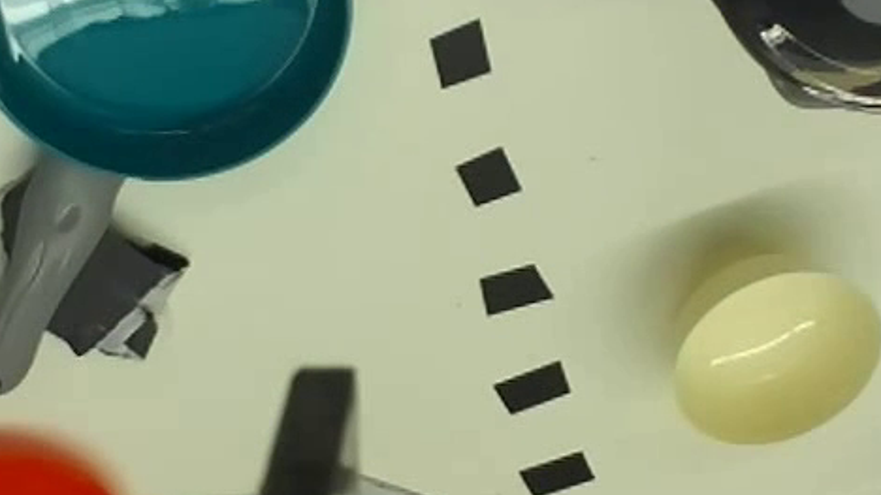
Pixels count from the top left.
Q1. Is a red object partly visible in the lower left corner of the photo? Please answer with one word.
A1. Yes

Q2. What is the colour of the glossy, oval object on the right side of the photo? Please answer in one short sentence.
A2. The glossy oval object is pale yellow.

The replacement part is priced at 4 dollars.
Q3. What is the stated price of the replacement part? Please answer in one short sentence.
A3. The replacement part is priced at 4 dollars.

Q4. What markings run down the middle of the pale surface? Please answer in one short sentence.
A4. A line of separate dark four-sided patches runs down the surface.

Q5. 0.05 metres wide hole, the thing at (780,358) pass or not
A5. Nope.

